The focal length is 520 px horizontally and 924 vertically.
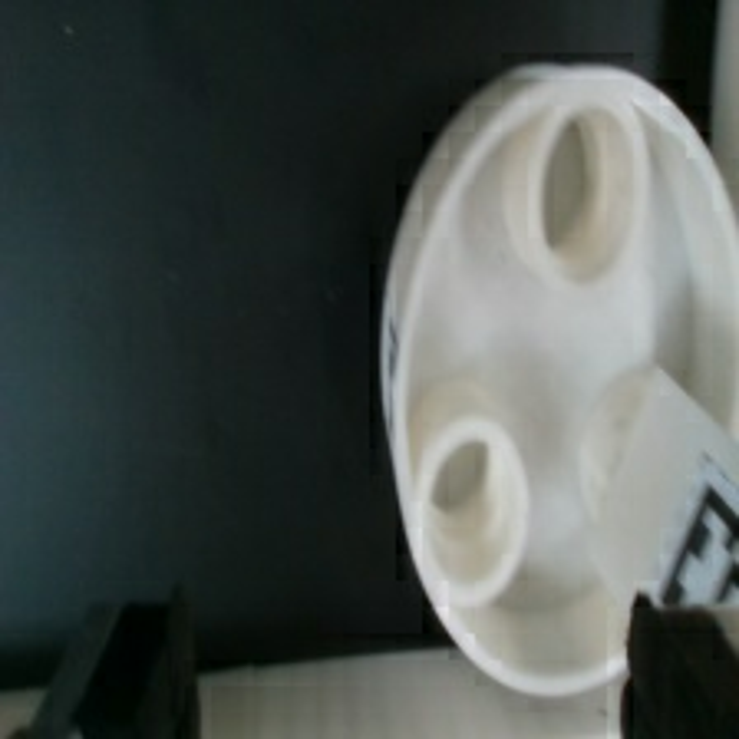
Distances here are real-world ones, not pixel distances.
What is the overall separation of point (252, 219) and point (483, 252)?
6.9 cm

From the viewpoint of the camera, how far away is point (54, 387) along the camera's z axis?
15.7cm

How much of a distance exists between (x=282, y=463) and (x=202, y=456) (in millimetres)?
25

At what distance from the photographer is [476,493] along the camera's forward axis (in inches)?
6.61

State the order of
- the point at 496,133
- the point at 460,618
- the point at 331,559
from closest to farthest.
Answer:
the point at 496,133, the point at 460,618, the point at 331,559

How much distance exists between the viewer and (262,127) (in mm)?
151

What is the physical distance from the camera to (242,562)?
0.172 m

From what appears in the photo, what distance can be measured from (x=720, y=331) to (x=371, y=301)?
104 mm

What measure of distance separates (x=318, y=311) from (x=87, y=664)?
9.8 centimetres

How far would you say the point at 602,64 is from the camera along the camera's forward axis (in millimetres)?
159

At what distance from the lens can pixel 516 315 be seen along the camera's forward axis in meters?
0.160

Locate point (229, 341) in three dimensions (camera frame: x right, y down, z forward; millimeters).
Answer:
(-45, -4, 160)

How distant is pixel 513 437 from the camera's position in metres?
0.167

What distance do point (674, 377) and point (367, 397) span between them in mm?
98

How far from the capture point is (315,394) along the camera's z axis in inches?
6.51

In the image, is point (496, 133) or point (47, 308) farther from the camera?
point (47, 308)

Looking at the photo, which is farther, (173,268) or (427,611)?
(427,611)

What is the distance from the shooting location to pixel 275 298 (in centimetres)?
15.9

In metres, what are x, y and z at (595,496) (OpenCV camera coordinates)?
(0.066, 0.022, 0.157)

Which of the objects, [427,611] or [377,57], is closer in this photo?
[377,57]

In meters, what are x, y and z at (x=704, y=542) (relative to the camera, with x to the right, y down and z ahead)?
(0.078, 0.024, 0.125)

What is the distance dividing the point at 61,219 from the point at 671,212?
0.579 feet

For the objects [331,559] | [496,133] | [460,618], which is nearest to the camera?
[496,133]
